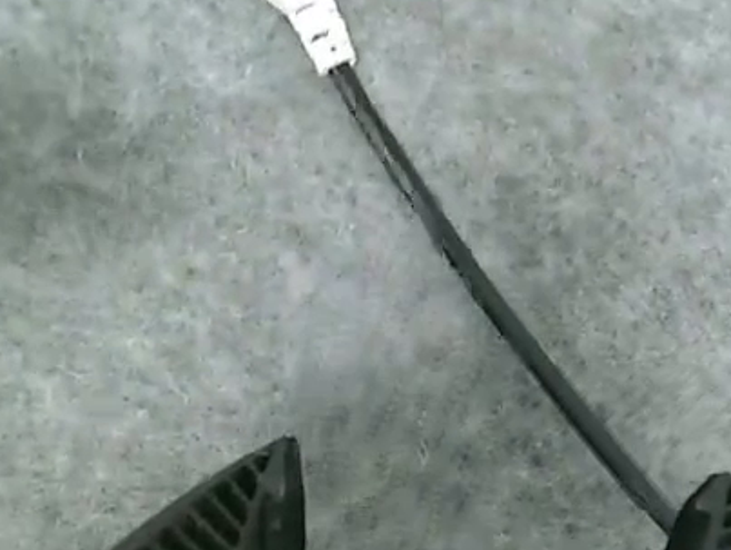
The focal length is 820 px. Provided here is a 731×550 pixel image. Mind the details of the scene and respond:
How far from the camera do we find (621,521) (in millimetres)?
177

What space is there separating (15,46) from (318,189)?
0.224ft

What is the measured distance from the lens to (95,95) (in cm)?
17.3

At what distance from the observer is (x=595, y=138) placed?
0.653ft

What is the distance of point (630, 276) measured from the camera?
7.56 inches

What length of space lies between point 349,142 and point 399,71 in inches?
0.86

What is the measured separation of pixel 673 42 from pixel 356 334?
11.2cm

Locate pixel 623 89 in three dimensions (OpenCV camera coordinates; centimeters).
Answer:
(6.2, -4.4, 20.4)

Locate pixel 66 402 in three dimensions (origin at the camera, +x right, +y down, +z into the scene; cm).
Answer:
(-5.8, 2.5, 15.7)

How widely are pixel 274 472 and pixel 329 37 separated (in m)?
0.10

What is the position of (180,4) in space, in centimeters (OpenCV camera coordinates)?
(-4.0, -5.8, 18.2)

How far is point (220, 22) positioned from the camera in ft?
0.60

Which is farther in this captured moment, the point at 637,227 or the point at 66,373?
the point at 637,227

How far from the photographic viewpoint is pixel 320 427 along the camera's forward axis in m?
0.17

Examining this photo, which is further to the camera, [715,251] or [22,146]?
[715,251]

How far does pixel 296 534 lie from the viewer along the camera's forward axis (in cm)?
12.1

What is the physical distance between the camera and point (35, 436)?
15.4 centimetres

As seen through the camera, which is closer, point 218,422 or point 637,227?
point 218,422

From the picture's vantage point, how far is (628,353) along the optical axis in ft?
0.61

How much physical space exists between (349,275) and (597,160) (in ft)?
0.22

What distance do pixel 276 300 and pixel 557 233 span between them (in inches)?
2.64
